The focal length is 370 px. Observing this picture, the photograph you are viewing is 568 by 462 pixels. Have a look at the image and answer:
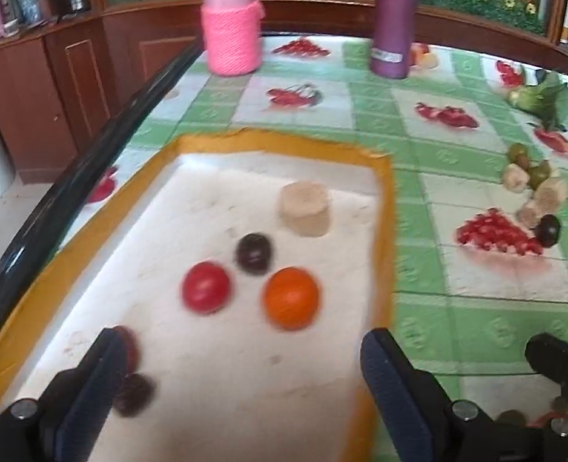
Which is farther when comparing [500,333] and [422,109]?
[422,109]

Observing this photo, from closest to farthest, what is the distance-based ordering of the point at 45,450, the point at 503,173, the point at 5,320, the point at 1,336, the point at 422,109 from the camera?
1. the point at 45,450
2. the point at 1,336
3. the point at 5,320
4. the point at 503,173
5. the point at 422,109

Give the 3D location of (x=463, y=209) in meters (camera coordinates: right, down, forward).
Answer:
(0.158, -0.018, 0.299)

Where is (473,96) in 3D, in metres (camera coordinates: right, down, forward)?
(0.293, -0.201, 0.487)

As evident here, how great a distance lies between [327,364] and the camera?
7.86 inches

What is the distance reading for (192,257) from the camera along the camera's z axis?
0.253 meters

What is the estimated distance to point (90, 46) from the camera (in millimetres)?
1156

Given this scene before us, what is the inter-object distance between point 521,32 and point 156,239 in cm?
151.9

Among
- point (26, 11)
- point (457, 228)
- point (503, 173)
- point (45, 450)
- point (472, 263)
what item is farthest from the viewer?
point (26, 11)

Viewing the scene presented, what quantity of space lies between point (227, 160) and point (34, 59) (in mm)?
1288

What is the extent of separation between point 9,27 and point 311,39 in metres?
1.265

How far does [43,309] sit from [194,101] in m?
0.324

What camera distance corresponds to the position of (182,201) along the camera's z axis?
11.55 inches

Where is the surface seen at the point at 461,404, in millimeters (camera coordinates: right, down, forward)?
(44, 41, 76)

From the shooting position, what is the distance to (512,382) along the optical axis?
0.188m

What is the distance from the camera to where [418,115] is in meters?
0.420

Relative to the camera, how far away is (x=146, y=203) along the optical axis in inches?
11.21

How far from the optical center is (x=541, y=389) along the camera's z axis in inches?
7.16

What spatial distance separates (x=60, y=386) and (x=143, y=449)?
0.372 ft

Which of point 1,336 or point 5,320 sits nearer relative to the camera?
point 1,336

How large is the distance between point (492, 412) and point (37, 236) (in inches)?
13.64

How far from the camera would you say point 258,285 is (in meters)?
0.238

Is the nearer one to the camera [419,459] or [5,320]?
[419,459]
